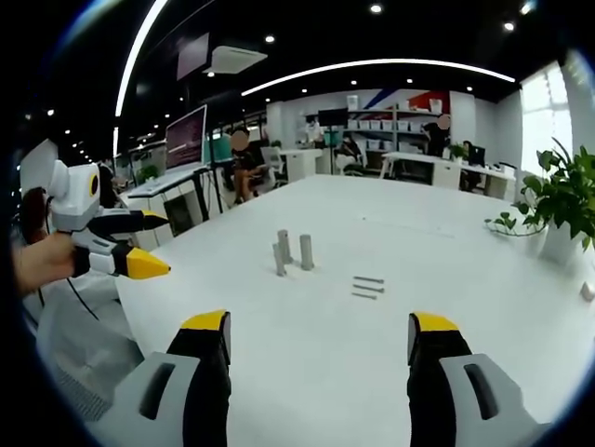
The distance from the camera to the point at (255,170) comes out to 2443 millimeters.
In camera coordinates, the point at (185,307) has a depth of 265 millimeters.
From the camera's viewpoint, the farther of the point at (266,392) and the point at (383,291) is the point at (383,291).
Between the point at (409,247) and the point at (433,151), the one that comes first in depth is the point at (409,247).
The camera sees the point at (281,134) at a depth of 5730 millimeters.
